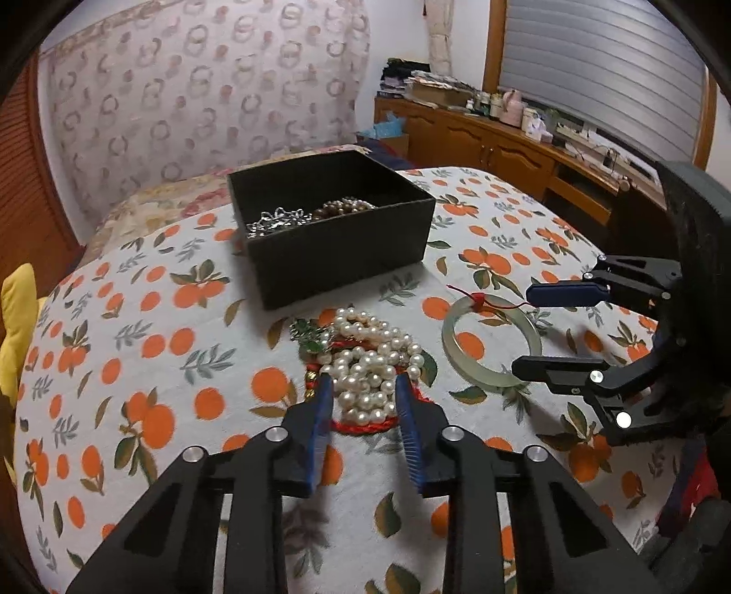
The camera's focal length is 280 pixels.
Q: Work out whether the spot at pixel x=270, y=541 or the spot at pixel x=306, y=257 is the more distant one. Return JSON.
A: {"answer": "spot at pixel x=306, y=257"}
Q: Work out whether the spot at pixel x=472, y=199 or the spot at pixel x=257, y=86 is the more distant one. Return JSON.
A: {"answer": "spot at pixel x=257, y=86"}
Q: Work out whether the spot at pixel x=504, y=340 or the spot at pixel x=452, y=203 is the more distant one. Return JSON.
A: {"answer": "spot at pixel x=452, y=203"}
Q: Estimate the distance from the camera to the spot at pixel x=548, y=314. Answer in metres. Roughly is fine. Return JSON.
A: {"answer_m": 0.19}
